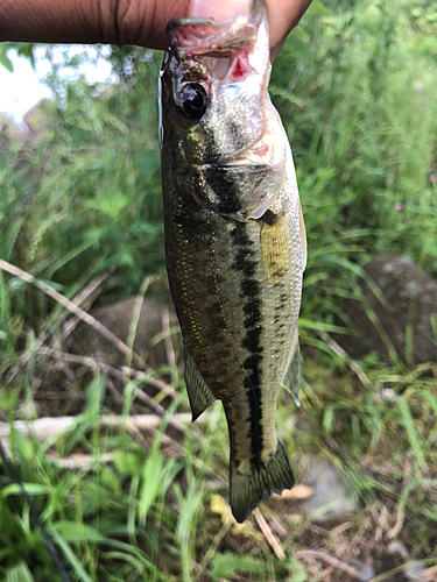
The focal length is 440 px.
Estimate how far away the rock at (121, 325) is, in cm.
45.2
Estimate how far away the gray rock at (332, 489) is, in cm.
36.5
